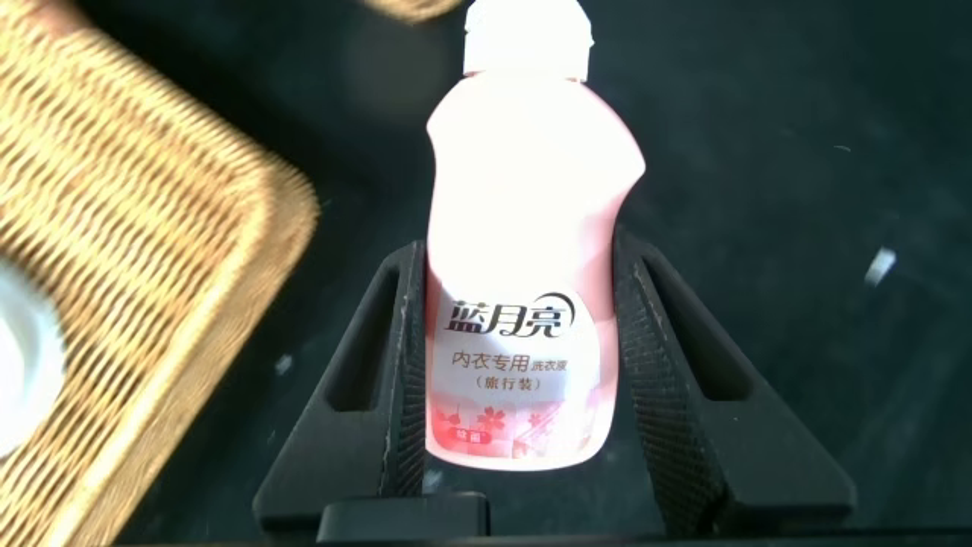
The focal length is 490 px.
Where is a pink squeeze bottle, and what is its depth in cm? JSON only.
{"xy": [538, 154], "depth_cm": 10.2}
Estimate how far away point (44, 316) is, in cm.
22.2
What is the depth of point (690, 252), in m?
0.261
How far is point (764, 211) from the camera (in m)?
0.263
